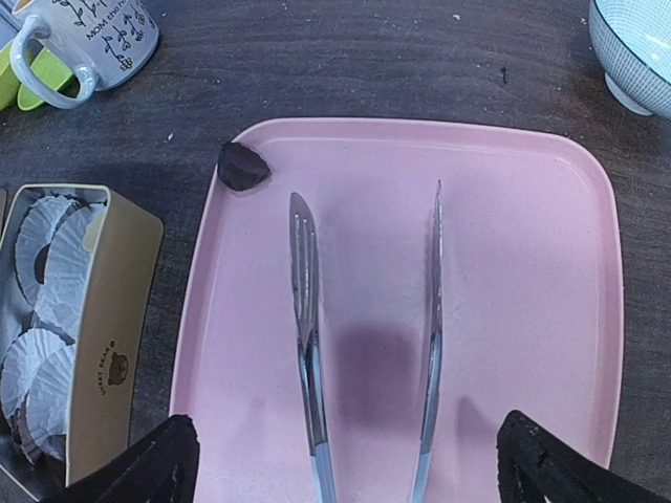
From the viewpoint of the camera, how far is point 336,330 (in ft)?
0.547

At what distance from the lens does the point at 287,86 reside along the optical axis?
216mm

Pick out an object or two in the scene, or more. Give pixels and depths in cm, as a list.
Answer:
- pink tray [524,210]: 16.7 cm

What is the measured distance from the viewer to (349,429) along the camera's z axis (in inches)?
6.01

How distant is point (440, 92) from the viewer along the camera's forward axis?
0.648ft

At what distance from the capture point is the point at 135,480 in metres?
0.060

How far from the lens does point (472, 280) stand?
0.163 meters

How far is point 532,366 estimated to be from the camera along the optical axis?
147 millimetres

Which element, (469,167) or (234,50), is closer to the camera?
(469,167)

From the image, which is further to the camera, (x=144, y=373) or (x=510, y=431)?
(x=144, y=373)

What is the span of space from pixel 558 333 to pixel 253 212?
171 millimetres

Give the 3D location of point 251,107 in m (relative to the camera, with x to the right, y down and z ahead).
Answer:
(-0.059, -0.093, 0.216)

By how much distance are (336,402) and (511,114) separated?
0.615 ft

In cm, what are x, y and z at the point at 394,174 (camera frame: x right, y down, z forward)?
(2.9, -3.9, 18.4)

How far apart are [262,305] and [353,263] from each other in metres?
0.051

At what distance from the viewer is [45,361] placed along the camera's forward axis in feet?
0.533

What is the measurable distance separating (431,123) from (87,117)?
29.2 cm

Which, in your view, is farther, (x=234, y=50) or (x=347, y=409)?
(x=234, y=50)
